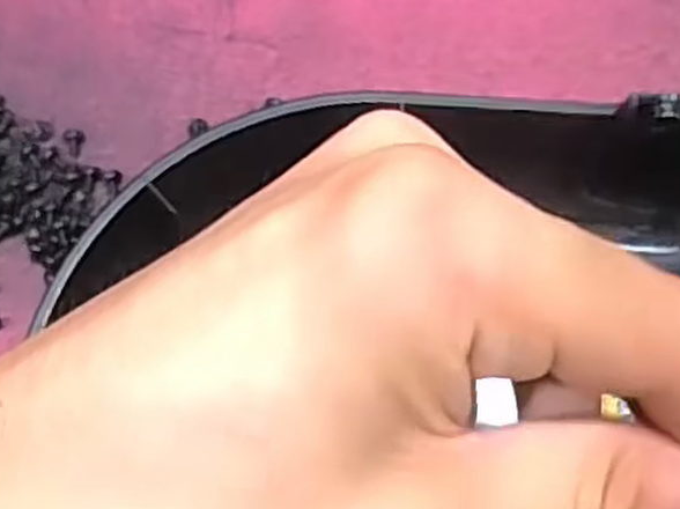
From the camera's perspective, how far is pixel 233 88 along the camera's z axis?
24.1cm

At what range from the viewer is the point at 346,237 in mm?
110

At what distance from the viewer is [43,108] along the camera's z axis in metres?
0.23

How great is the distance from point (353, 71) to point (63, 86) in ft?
0.25

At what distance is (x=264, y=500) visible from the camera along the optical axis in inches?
4.53

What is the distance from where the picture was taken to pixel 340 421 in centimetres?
11.4

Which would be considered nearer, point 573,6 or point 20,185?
point 20,185

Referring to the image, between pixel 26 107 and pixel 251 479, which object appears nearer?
pixel 251 479

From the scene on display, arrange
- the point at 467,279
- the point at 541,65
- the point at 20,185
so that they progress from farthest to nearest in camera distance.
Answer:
the point at 541,65 > the point at 20,185 > the point at 467,279

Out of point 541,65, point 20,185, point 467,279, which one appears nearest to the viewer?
point 467,279

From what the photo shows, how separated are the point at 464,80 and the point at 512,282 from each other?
0.14 m

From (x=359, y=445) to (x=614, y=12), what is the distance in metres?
0.18

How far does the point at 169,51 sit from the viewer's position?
241 millimetres

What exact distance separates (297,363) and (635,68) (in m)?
0.17

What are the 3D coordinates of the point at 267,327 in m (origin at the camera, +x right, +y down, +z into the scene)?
(-0.009, 0.009, 0.113)

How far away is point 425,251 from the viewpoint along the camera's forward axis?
0.358ft

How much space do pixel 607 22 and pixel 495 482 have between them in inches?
6.38

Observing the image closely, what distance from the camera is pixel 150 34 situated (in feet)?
0.79

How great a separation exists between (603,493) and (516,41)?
149mm

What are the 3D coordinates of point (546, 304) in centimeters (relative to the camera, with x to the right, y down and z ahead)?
(2.5, 0.6, 11.4)

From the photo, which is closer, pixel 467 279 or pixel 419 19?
pixel 467 279

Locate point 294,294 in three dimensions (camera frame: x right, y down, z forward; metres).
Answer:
(-0.006, 0.005, 0.113)

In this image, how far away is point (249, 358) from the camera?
11.3 cm
